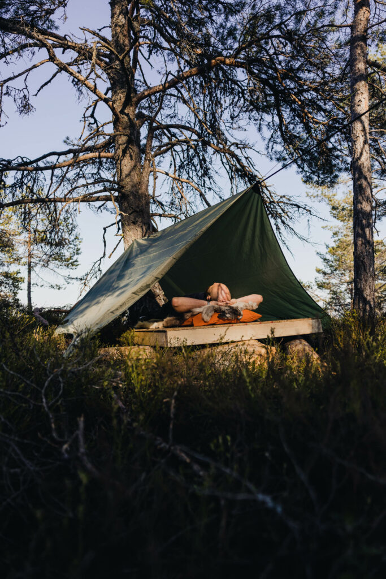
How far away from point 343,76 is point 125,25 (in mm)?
4413

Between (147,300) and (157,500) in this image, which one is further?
(147,300)

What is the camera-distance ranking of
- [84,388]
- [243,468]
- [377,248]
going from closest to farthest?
[243,468] → [84,388] → [377,248]

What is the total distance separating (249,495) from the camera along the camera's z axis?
123 centimetres

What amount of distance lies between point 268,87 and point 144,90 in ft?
8.11

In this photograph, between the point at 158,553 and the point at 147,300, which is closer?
the point at 158,553

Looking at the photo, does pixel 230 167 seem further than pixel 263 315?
Yes

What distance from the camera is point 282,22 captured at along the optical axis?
19.8 ft

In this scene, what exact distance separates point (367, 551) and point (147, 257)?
4.51 metres

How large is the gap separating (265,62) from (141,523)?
740 centimetres

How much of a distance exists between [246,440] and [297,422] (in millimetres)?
271

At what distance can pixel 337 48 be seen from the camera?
6664mm

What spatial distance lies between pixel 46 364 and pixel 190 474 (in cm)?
142

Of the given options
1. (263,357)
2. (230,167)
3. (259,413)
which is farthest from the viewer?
(230,167)

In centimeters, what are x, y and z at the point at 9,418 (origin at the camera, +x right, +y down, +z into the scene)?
(-106, 74, 223)

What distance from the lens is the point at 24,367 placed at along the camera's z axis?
9.63 feet

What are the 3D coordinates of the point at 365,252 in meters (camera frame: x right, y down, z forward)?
(2.63, -0.56, 5.89)

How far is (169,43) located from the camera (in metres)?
6.50

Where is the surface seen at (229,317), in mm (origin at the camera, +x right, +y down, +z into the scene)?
(485, 369, 5109)

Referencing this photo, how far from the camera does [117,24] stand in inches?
308

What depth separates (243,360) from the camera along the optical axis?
3.85 metres

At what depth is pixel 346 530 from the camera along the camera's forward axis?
1.19 metres

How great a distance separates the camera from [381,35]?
6.21 metres
